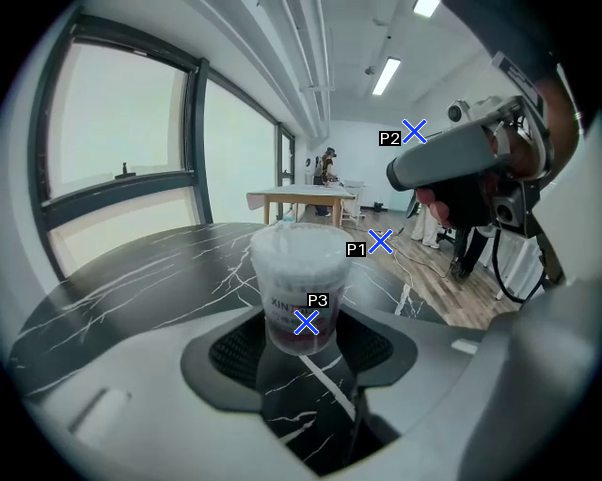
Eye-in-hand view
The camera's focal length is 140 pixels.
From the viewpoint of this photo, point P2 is 2.89 m away.
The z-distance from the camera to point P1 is 2.01 m.
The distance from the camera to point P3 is 0.08 m.
